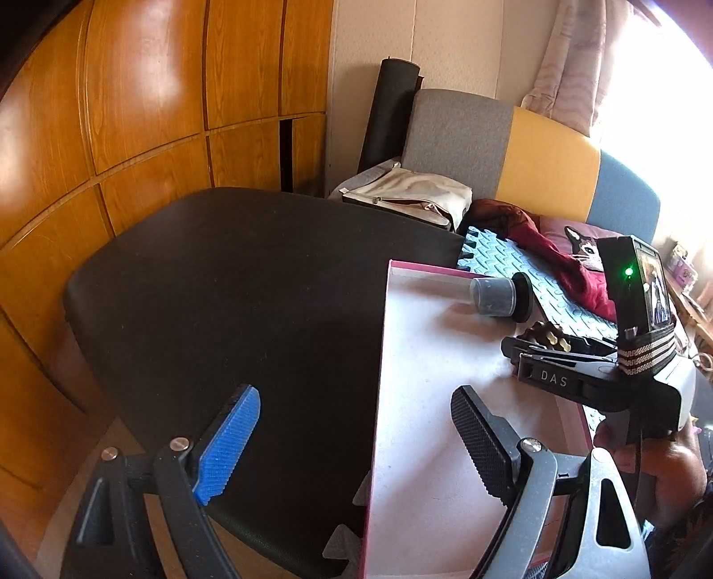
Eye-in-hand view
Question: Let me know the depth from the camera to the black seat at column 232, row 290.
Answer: I'd say 32.7 cm.

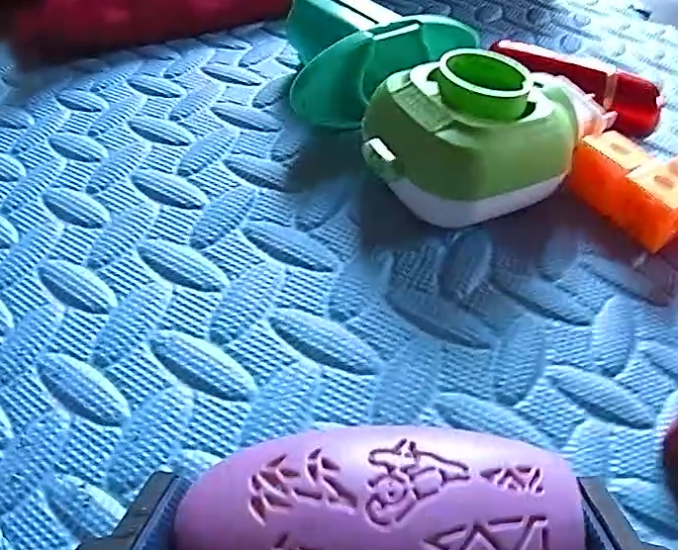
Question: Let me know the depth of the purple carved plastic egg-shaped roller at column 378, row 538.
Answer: I'd say 8.9 cm.

